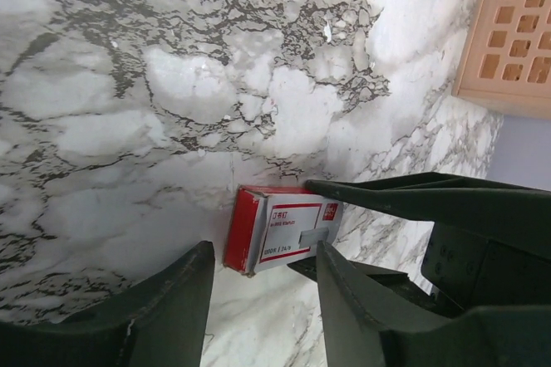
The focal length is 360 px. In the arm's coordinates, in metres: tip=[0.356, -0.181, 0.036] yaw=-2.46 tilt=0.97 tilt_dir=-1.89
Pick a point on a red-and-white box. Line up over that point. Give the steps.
Red-and-white box: at (287, 217)
Where the gripper would land: (252, 244)
Gap right in the image ≈ 0.021 m
Gap up in the image ≈ 0.005 m
Image right, in the arm's axes = (cos(yaw), sin(yaw)) = (cos(-2.46), sin(-2.46)) = (-0.777, -0.630)
Image up, in the arm's axes = (-sin(yaw), cos(yaw)) = (0.630, -0.777)
Move = gap right * image right + gap up * image up = 0.021 * (-0.777, -0.630) + 0.005 * (0.630, -0.777) = (-0.013, -0.017) m
Goal = tip + move = (0.356, -0.181) + (-0.013, -0.017) = (0.343, -0.198) m
Distance to move = sqrt((-0.013)^2 + (-0.017)^2) = 0.021 m
Lined up before moving (within 0.02 m)? 0.021 >= 0.02, so no
